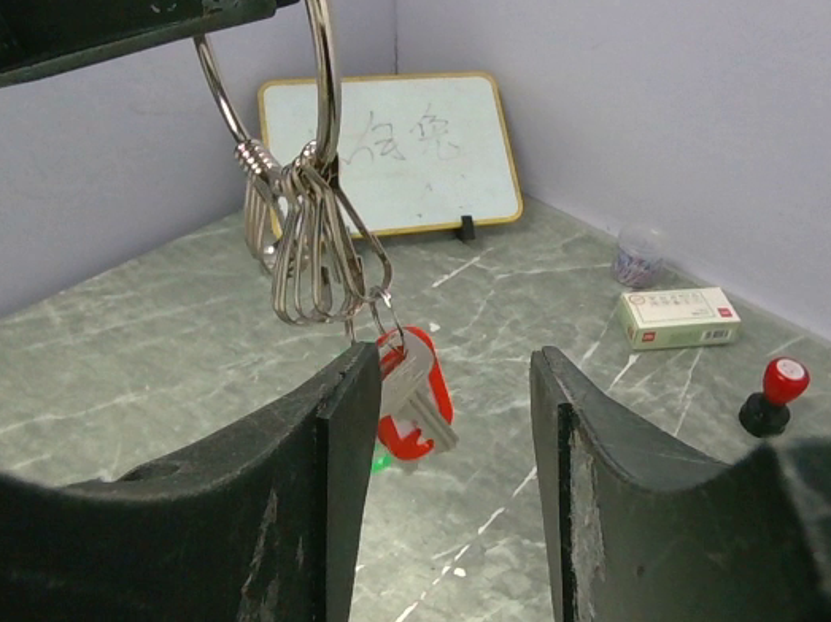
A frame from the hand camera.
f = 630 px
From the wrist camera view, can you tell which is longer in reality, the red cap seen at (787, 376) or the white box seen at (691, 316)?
white box
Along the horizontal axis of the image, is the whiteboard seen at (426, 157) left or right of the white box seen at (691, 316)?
left
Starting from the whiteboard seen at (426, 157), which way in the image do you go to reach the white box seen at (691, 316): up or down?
down
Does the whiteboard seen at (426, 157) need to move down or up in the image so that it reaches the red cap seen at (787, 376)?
down
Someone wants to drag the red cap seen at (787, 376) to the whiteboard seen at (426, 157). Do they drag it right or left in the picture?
left
